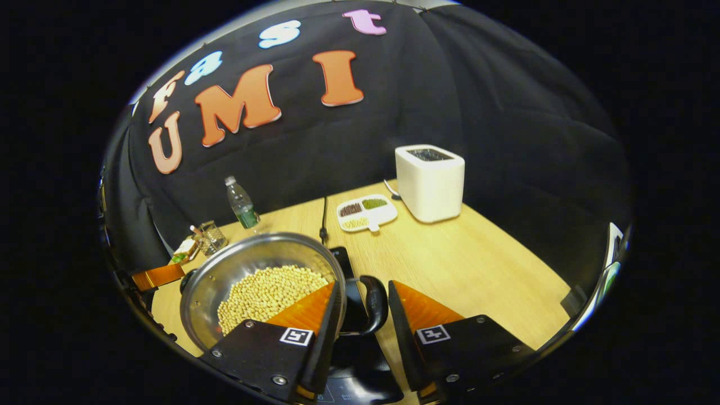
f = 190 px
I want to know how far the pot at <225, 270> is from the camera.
21.2 cm.
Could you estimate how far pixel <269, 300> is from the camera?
18.6 cm.
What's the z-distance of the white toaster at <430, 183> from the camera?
34.5 cm.
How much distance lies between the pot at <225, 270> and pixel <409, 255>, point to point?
34.3 cm.
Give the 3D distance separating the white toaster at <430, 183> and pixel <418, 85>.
60.4 cm.
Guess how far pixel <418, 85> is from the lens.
58.1 cm.
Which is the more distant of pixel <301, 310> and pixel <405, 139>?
Pixel <405, 139>.
